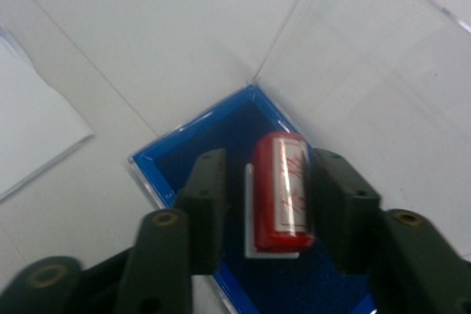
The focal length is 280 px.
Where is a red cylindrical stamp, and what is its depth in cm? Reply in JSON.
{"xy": [283, 236], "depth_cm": 9.1}
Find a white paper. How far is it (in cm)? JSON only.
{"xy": [26, 127], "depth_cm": 16.4}
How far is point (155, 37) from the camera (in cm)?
19.8
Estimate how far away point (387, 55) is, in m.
0.21
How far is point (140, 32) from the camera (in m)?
0.20
